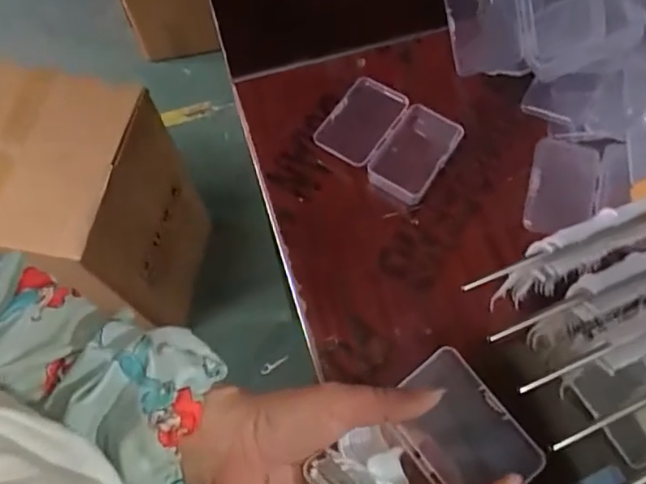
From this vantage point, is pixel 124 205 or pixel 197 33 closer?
pixel 124 205

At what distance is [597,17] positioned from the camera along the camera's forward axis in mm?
447

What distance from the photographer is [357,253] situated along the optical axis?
47.4 centimetres

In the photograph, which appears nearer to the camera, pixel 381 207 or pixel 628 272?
pixel 628 272

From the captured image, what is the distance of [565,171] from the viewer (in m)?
0.500

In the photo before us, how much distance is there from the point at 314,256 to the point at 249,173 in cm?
107.5

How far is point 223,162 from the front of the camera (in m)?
1.522

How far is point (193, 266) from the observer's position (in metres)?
1.266

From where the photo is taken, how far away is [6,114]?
0.844m

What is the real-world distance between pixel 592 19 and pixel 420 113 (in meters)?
0.152

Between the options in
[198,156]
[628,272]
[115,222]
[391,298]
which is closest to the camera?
[628,272]

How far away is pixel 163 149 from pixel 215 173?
0.546m

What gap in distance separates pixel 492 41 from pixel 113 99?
0.582m

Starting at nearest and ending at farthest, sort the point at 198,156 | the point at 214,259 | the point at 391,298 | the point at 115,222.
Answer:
the point at 391,298
the point at 115,222
the point at 214,259
the point at 198,156

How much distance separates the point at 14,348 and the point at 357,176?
299 millimetres

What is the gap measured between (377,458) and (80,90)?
0.763 m

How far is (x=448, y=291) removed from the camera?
44.5 centimetres

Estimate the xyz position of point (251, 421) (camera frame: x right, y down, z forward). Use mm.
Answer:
(-38, 97, 302)

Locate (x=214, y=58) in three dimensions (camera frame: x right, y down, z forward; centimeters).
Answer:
(-30.7, -51.8, 159.0)

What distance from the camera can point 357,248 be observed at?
47.6 centimetres

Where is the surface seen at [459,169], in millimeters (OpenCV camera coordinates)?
(120, -64, 493)

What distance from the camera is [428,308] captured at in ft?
1.456

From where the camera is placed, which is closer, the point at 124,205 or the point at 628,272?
the point at 628,272
